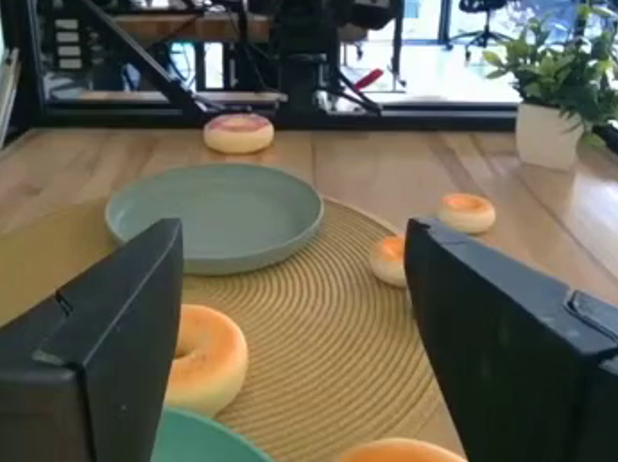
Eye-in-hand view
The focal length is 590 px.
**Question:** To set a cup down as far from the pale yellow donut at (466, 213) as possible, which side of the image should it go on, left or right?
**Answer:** Left.

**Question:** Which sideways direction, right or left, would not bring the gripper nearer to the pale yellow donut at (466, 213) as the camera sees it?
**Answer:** Left.

